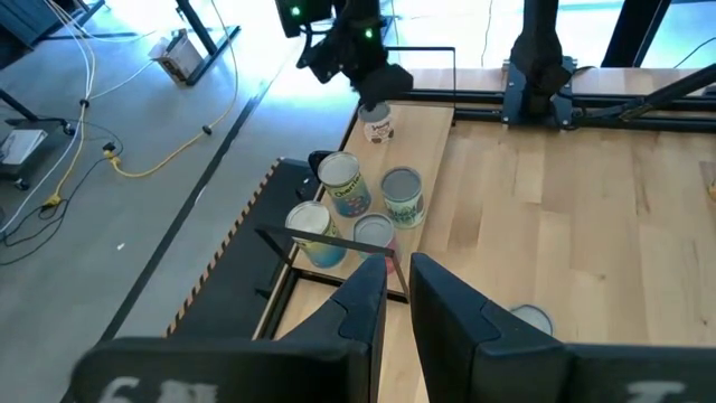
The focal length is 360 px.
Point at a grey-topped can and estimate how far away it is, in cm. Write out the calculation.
Pixel: (401, 184)
Edge pixels: (399, 167), (406, 228)
Size in the image = √((406 - 399)² + (228 - 167)²) = 61 px
True size ≈ 10.0 cm
Distance from the camera = focal length · true size / size in the image = 360 · 10.0 / 61 = 59.0 cm
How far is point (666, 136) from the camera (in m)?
0.65
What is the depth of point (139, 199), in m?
2.11
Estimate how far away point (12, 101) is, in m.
2.69
